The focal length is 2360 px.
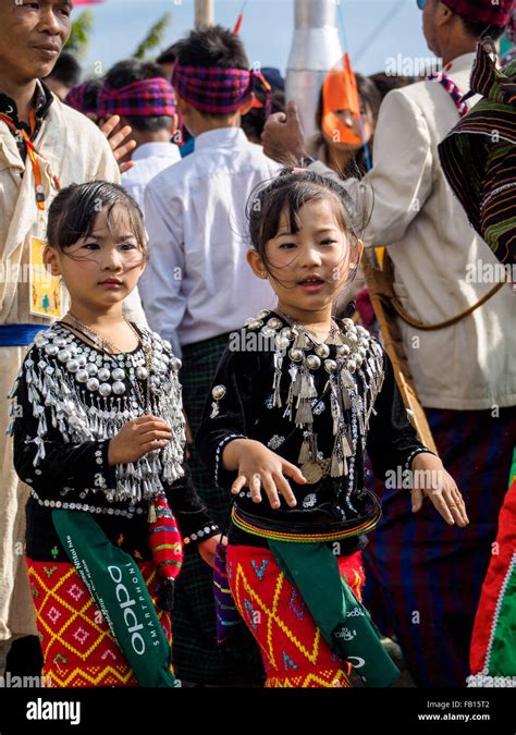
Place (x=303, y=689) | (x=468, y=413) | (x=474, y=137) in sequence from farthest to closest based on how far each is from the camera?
1. (x=468, y=413)
2. (x=474, y=137)
3. (x=303, y=689)

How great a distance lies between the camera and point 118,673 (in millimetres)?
5969

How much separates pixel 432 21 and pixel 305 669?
3261 millimetres

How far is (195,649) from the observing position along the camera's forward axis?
919cm

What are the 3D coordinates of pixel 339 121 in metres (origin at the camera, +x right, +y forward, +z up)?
(0.37, 10.87, 1.13)

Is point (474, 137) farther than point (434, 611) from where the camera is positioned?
No

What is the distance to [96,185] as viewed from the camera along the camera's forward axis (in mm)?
6402

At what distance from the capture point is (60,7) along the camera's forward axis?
7180 mm

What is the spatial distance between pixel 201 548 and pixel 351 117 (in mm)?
4788

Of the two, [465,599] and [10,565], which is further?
[465,599]

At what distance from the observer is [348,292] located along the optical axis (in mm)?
7074

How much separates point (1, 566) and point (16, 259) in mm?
902

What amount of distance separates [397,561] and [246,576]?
8.27 feet

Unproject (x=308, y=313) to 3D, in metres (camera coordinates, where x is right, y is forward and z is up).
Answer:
(0.13, 6.13, 0.14)

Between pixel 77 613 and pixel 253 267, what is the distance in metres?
1.04

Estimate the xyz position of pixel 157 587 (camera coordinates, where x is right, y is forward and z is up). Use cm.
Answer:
(-26, 621, -58)

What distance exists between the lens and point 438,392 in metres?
8.07

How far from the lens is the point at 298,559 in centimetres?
577

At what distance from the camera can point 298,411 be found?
19.2ft

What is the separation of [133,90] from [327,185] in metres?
4.83

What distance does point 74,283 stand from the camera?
618cm

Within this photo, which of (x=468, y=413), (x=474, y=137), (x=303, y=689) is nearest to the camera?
(x=303, y=689)

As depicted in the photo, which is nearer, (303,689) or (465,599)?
(303,689)
